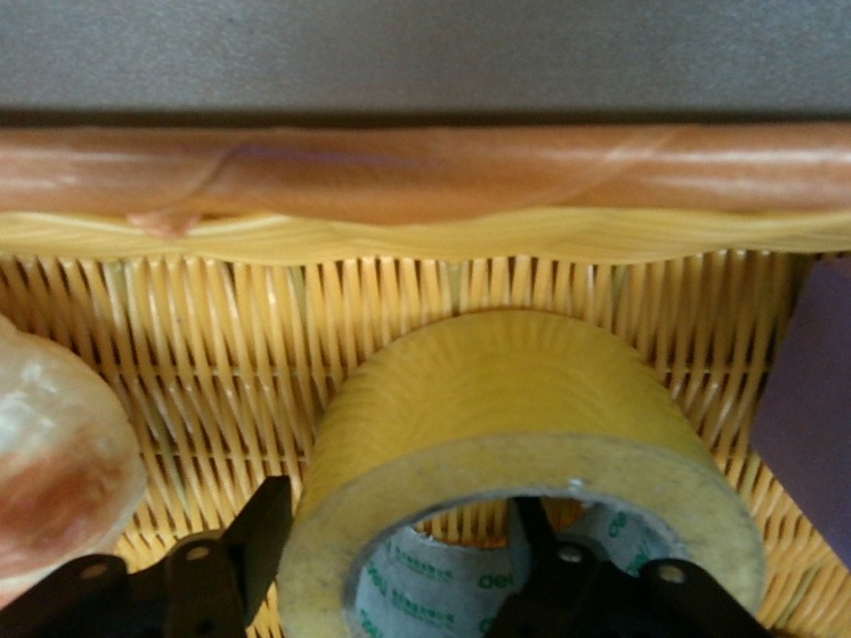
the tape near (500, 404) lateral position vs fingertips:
Right by 25 millimeters.
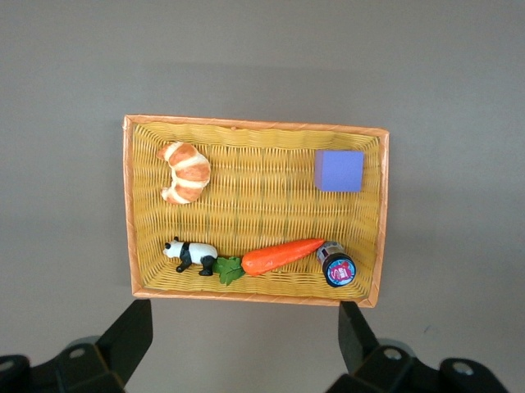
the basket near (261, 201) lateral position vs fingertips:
Right by 3 millimeters.
